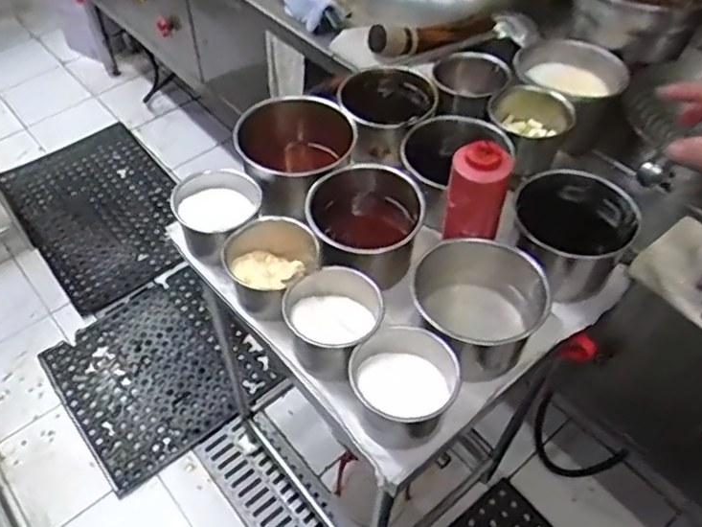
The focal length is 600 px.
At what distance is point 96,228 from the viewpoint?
2066 mm

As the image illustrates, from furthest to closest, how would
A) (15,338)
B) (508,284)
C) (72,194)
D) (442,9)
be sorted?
1. (72,194)
2. (15,338)
3. (442,9)
4. (508,284)

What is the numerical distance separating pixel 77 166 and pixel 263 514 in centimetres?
157.8

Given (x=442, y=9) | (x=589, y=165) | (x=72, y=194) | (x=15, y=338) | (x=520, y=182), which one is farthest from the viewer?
(x=72, y=194)

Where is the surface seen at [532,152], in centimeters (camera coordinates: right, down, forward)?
(28.2, -17.3, 96.0)

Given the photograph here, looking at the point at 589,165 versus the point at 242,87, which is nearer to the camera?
the point at 589,165

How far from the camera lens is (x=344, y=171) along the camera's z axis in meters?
0.811

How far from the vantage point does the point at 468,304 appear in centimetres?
80.8

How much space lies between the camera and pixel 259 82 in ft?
5.776

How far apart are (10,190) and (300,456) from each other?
150.0cm

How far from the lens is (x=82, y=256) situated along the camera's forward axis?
1965 mm

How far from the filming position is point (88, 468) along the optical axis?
1508mm

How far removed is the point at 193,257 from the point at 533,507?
106.4cm

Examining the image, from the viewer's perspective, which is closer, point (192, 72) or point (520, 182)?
point (520, 182)

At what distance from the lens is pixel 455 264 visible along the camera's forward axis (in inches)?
30.42

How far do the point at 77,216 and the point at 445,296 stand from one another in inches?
68.32

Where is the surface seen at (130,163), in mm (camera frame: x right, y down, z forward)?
(-872, -397, 2325)

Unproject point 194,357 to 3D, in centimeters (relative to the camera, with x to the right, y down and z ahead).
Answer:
(-45.0, 27.2, 170.5)

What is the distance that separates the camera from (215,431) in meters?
1.565

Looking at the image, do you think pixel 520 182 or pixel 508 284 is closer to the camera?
pixel 508 284

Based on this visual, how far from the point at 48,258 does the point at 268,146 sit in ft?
4.400

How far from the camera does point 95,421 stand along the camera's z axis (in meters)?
1.577

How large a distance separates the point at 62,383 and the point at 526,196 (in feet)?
4.563
